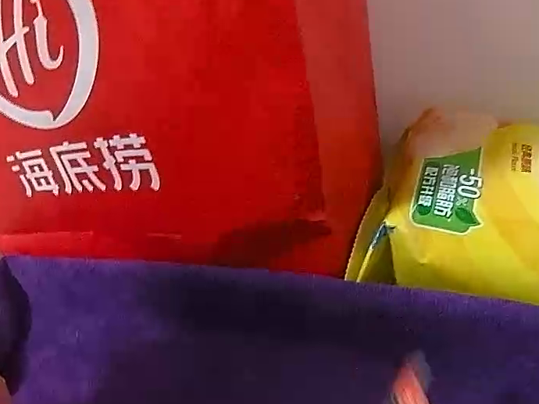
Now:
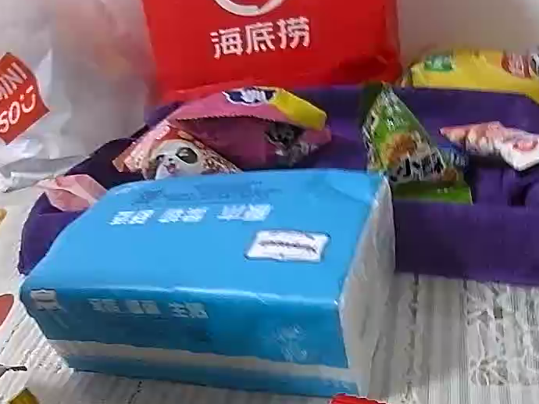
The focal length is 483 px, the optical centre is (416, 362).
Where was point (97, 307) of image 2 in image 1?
out of view
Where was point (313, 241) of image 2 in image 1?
out of view
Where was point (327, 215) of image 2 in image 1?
out of view
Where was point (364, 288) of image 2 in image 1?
out of view
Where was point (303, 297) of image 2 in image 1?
out of view
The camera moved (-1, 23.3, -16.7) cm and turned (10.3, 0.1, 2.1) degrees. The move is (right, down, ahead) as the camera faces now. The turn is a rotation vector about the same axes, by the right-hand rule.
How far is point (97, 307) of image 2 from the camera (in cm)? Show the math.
Match in image 1: out of view, so can't triangulate
Depth by eye ≈ 15.6 cm
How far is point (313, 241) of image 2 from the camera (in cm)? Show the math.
Match in image 1: out of view, so can't triangulate
Depth by eye ≈ 15.7 cm
